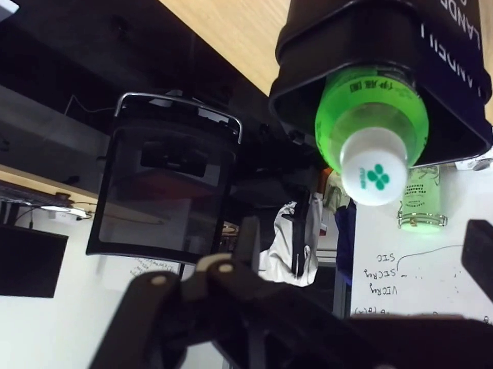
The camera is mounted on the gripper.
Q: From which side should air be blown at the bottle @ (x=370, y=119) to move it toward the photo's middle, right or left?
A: Right.
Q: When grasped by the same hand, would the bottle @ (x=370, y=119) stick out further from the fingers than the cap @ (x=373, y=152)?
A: Yes.
